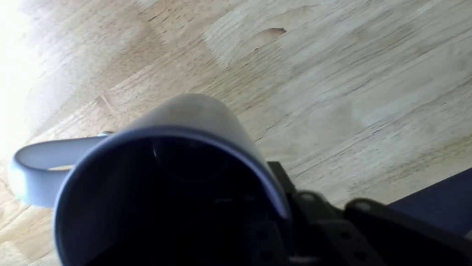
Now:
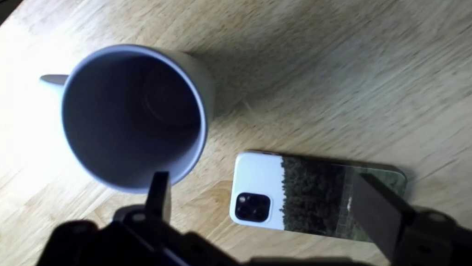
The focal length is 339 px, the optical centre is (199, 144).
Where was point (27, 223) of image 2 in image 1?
out of view
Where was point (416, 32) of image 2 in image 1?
[215, 63]
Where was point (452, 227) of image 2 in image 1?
on the gripper
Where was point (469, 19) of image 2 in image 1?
[247, 59]
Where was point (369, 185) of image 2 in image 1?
on the gripper
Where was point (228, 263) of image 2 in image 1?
on the gripper
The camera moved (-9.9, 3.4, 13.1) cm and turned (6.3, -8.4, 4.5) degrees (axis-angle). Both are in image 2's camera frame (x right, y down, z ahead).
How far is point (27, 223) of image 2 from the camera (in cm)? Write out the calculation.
In image 1: out of view, so can't triangulate
Estimated depth ≈ 37.7 cm
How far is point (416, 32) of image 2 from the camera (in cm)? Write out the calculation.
In image 1: (215, 63)
Lens distortion: small
Corrected for the turn = (215, 63) rotated by (-6.3, 8.4, -4.5) degrees = (260, 98)
Parallax in x = 260 − 416 = -156 px
Pixels from centre = 260 − 199 = 61 px
Depth = (focal length × move right − pixels from centre × move ahead) / parallax = (339 × (-9.9) − 61 × 13.1) / (-156) = (-3356.1 − 799.1) / (-156) = -4155.2 / (-156) = 26.6 cm
